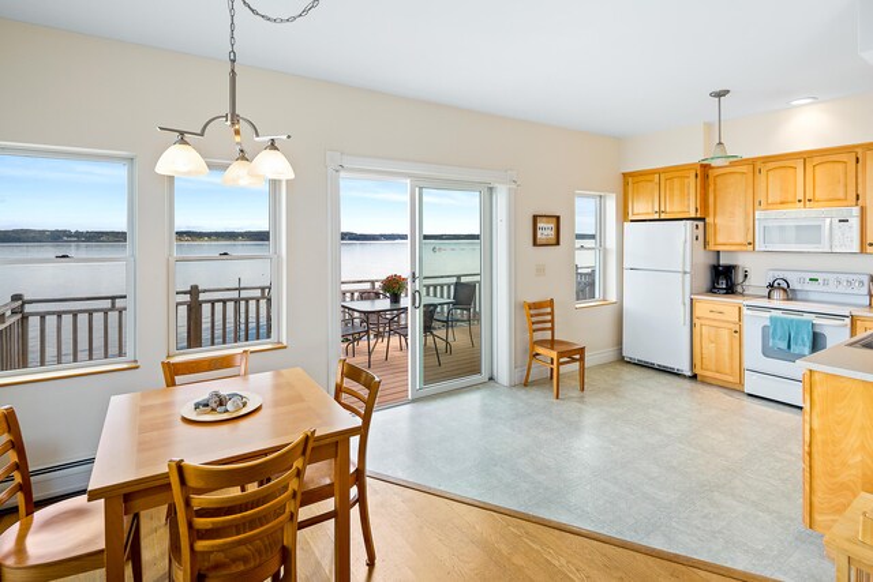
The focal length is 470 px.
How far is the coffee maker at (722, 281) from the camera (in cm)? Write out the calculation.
Endpoints: (724, 264), (724, 294)
Actual size ≈ 32.0 cm
Size in pixels = 294 - 264 = 30 px
Depth = focal length * actual size / size in pixels = 470 * 32.0 / 30 = 501.3 cm
